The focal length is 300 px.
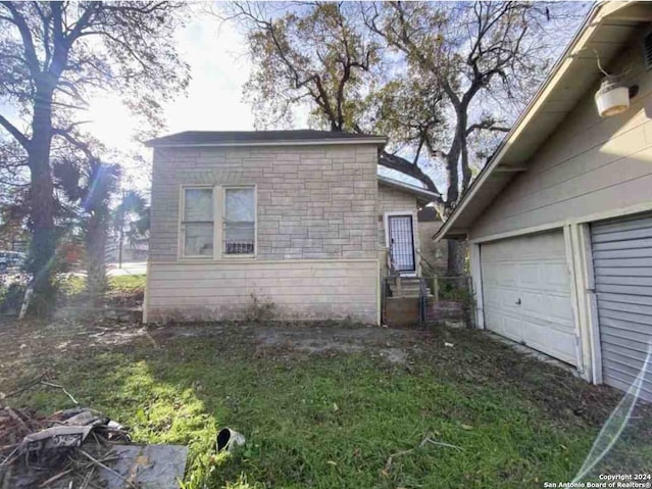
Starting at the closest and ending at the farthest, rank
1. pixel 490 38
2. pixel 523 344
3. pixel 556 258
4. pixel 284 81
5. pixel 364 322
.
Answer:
pixel 556 258, pixel 523 344, pixel 364 322, pixel 490 38, pixel 284 81

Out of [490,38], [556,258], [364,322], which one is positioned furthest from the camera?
[490,38]

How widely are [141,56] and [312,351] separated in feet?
36.7

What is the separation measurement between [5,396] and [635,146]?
290 inches

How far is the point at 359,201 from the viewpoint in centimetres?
697

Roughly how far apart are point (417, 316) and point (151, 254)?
616 centimetres

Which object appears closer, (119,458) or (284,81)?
(119,458)

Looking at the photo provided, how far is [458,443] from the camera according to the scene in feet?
8.48

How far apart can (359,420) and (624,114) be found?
13.6 feet

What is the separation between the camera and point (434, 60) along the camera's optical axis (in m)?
12.3

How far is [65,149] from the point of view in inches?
434

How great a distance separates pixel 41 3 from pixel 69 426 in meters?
11.9

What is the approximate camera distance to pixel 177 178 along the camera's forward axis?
7.05 m

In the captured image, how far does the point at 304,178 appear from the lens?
23.1 feet

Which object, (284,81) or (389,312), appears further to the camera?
(284,81)

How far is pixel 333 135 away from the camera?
738 centimetres

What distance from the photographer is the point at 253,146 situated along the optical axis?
7005mm

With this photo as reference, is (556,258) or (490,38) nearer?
(556,258)

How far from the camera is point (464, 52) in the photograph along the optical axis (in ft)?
40.3

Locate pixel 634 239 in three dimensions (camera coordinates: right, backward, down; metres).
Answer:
(3.26, -3.22, -0.05)

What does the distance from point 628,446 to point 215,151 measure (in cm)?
781

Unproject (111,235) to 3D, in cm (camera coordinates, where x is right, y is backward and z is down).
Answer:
(-712, -1009, -30)

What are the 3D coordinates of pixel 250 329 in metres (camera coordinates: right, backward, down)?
(-1.56, -6.27, 1.75)
